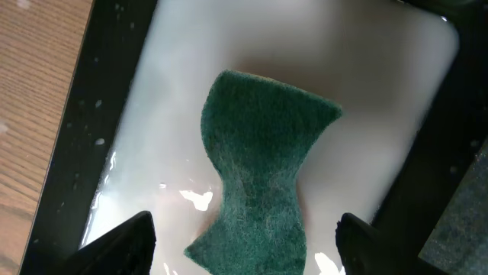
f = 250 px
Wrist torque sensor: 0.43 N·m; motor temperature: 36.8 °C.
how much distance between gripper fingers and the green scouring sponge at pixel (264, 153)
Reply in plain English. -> About 3.6 centimeters.
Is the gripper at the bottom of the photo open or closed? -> The gripper is open.
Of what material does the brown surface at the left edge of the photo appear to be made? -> The brown surface appears to be made of wood.
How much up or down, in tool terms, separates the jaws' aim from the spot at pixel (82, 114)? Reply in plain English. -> About 2.4 centimeters up.
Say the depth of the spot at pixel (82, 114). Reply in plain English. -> Roughly 13.5 centimeters.
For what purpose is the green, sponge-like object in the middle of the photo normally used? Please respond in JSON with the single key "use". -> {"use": "scrubbing and cleaning"}
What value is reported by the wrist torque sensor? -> The wrist torque sensor reports 0.43 N·m.
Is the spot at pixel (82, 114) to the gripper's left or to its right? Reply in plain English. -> left
